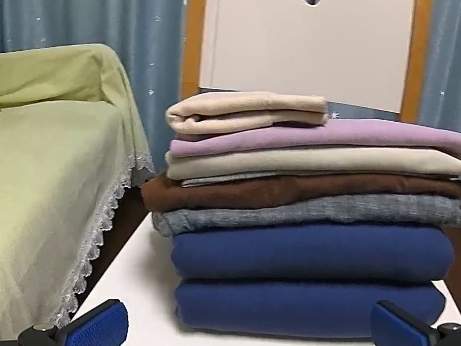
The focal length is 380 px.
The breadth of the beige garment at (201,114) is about 2.7 centimetres.
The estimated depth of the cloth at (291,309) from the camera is 29.9 centimetres.
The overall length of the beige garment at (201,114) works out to 11.6 centimetres.
